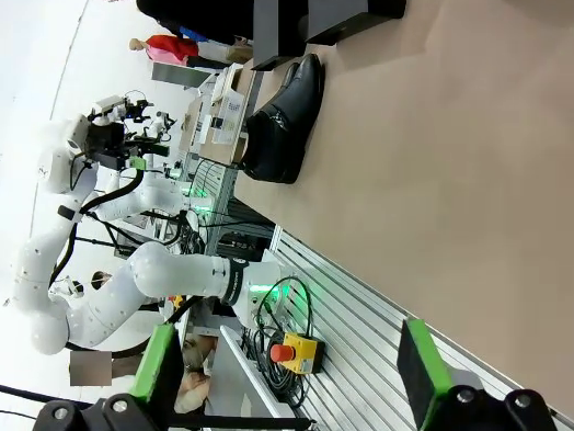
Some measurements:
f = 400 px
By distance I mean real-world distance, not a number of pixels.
the spot at pixel column 318, row 32 distance from the spot at pixel column 147, row 428:
69.3 cm
distance to the spot at pixel column 403, row 61 minus distance to the spot at pixel column 147, row 428:
42.8 cm
dist the spot at pixel column 565, row 136 to the spot at pixel column 13, row 217:
520.5 cm
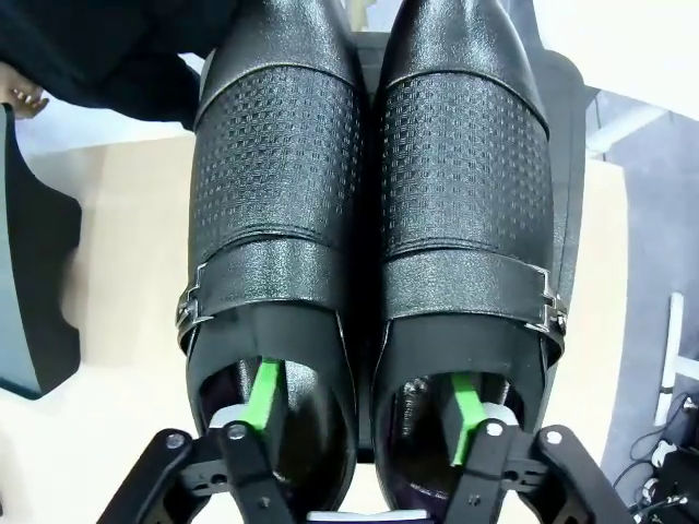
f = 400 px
the spot at pixel column 612, row 465 distance from the spot at pixel column 11, row 290:
166.3 cm
distance to the spot at pixel column 475, row 74 minus distance to the spot at pixel column 470, row 481:
5.4 cm
dist the spot at pixel column 470, row 481 to the spot at pixel column 357, row 192:
9.9 cm
